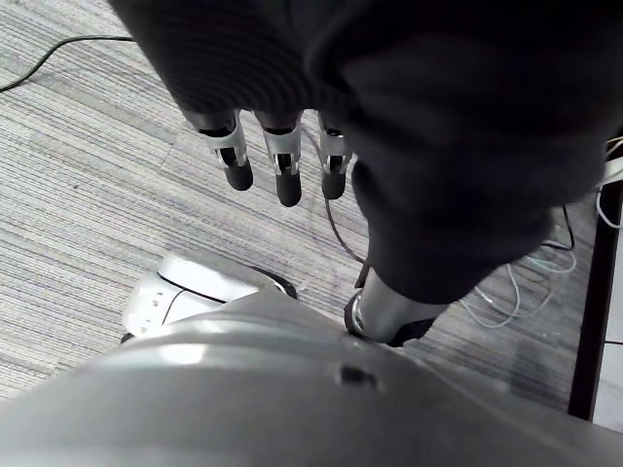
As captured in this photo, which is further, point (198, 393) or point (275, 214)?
point (275, 214)

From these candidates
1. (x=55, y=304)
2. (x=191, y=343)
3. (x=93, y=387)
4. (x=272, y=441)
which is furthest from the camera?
(x=55, y=304)

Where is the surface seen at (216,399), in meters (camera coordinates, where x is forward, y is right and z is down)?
(0.094, -0.034, 0.051)

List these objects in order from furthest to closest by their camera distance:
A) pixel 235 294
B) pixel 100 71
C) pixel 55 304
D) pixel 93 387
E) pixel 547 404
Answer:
pixel 547 404 → pixel 100 71 → pixel 55 304 → pixel 235 294 → pixel 93 387

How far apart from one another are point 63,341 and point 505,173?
1.867ft

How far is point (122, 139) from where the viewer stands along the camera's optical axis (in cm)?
49.4

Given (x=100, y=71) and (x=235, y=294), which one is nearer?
(x=235, y=294)

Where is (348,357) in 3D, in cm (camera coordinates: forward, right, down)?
(11.3, 1.1, 4.4)

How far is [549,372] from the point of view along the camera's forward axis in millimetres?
667

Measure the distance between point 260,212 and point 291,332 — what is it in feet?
1.391

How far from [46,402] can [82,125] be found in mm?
543

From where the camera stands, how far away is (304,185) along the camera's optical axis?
0.574 m

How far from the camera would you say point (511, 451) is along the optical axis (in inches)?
3.43

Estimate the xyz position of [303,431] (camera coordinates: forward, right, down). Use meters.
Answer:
(0.083, -0.005, 0.053)

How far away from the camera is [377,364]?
4.26 inches

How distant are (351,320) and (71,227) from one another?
1.777 ft

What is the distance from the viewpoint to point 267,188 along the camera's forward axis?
55.2 centimetres

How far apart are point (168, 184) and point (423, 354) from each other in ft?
1.901

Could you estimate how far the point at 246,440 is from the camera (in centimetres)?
8.1

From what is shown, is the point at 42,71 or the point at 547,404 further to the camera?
the point at 547,404

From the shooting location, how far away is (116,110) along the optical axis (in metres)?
0.498

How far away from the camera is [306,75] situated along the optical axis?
6.2 centimetres

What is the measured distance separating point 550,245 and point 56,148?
1.042 metres
